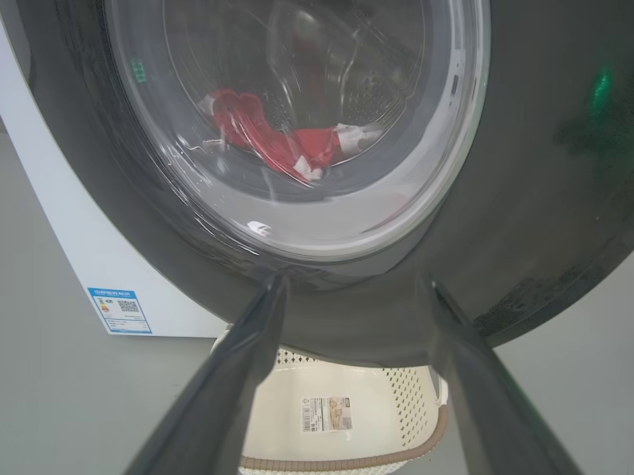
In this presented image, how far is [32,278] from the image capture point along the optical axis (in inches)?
23.02

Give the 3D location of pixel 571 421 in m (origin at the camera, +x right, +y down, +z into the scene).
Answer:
(0.461, 0.335, 0.510)

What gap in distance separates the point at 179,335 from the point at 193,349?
3.4 centimetres

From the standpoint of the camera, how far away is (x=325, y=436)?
0.452 m

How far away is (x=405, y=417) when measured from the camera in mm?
472

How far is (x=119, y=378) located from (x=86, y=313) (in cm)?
14.1

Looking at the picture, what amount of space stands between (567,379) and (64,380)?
87.0 centimetres

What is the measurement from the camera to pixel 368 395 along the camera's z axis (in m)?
0.508

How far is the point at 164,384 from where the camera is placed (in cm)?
48.2

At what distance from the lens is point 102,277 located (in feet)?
1.522

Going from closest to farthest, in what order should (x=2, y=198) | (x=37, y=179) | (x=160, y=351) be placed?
(x=37, y=179) < (x=160, y=351) < (x=2, y=198)

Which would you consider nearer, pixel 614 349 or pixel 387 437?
pixel 387 437

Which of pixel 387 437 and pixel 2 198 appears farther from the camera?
pixel 2 198

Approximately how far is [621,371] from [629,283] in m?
0.402

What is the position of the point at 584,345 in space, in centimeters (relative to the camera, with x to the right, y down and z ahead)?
(60.8, 24.6, 65.0)

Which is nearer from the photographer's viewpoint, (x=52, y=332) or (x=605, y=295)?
(x=52, y=332)

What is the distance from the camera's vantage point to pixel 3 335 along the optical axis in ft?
1.641

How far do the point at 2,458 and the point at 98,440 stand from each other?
0.335ft

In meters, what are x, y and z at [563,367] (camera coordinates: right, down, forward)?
(0.511, 0.272, 0.598)

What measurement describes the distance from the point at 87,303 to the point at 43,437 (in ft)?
0.694

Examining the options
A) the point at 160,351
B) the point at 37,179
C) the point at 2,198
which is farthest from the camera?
the point at 2,198

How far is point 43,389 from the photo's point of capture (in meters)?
0.452

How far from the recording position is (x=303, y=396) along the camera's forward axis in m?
0.495
